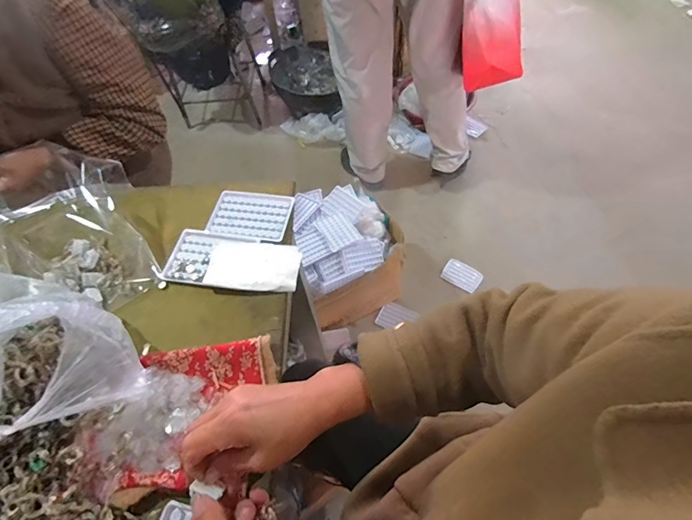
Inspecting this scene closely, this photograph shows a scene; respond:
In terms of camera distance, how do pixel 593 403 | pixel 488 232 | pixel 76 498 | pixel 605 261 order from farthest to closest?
1. pixel 488 232
2. pixel 605 261
3. pixel 76 498
4. pixel 593 403

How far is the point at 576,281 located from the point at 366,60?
3.298 ft

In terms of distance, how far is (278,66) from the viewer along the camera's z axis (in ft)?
5.869

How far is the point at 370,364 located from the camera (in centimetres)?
36.1

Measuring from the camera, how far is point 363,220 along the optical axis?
112.0cm

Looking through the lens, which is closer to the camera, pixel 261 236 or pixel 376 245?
pixel 261 236

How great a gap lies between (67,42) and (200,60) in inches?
34.56

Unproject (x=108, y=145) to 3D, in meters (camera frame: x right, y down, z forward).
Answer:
(-0.484, -0.234, 0.825)

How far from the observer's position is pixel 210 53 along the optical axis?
1.509 meters

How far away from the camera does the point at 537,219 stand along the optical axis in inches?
55.72

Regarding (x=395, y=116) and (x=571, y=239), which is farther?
(x=395, y=116)

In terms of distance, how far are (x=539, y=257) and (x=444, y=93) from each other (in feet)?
2.140

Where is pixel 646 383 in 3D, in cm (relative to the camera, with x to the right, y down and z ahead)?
(14.5, 5.9, 18.5)

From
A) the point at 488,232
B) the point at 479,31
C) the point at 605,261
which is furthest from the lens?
the point at 488,232

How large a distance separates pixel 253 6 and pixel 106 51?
1.993 m

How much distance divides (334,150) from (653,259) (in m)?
1.269

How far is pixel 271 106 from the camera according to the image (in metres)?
1.975

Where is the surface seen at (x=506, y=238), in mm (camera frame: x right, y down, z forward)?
(595, -78, 1436)

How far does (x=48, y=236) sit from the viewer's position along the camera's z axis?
0.645m

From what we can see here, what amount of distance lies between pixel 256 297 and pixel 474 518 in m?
0.395

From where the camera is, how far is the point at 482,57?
1.055 m

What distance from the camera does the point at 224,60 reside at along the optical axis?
1543mm

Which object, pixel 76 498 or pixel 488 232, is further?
pixel 488 232
